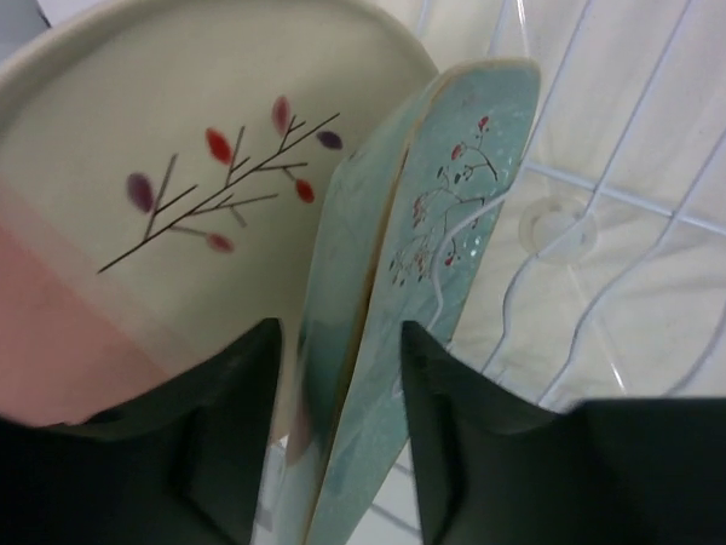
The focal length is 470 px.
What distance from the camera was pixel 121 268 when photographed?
0.454ft

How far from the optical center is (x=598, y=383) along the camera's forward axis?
25.5 cm

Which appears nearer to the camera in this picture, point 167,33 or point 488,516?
point 488,516

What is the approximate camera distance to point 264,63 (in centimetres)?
13.2

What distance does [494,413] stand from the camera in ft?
0.244

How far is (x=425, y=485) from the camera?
100mm

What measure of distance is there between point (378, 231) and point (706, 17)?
16.9 centimetres

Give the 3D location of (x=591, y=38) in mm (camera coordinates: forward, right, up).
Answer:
(195, 94, 96)

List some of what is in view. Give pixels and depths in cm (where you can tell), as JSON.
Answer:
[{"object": "pink-and-cream plate", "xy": [149, 210], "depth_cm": 13.4}, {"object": "blue-green plate", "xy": [385, 344]}]

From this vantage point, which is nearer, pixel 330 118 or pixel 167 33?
pixel 167 33

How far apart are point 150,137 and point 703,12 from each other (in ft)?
0.655

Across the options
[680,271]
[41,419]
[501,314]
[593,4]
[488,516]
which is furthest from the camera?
[501,314]

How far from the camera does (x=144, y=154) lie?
0.125 meters

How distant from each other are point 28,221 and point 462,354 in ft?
0.761

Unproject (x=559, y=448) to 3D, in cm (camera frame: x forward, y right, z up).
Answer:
(4.1, 1.7, -1.5)

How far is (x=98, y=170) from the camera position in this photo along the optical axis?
119mm

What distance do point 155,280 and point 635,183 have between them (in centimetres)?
20.0

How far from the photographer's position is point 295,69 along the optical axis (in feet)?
0.459
